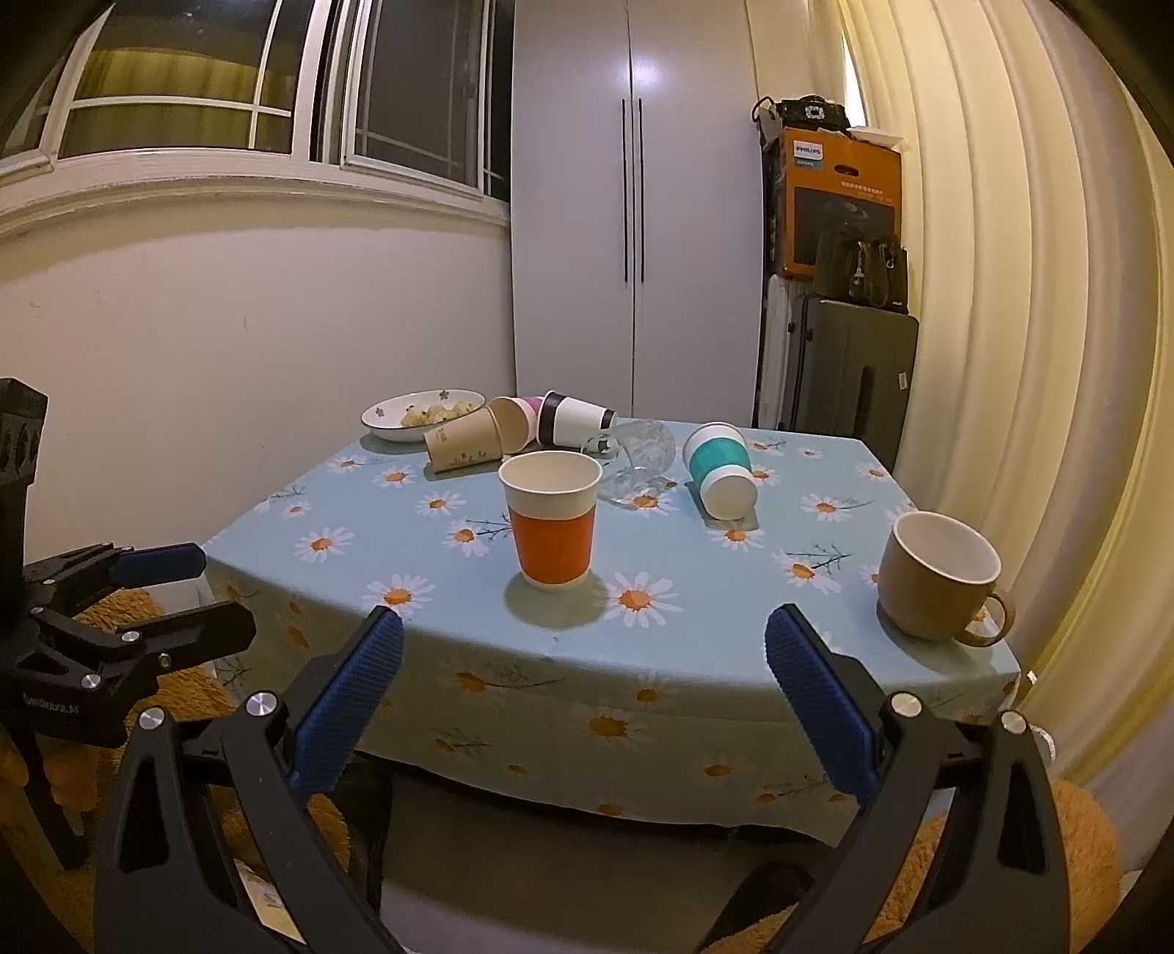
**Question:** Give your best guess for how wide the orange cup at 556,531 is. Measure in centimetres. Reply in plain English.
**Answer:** It's about 6.1 centimetres across.

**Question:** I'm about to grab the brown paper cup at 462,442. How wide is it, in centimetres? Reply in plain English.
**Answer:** Looks like 5.7 centimetres.

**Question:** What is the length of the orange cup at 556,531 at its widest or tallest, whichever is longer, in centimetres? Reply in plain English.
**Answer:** I'd guess 10.7 centimetres.

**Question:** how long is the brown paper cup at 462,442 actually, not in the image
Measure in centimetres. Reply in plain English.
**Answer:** Best guess, 8.8 centimetres.

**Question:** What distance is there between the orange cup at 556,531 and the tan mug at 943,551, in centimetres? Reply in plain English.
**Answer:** ~32.2 centimetres

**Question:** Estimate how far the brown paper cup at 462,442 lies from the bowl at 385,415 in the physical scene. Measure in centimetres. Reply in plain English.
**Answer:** Best guess: 27.6 centimetres.

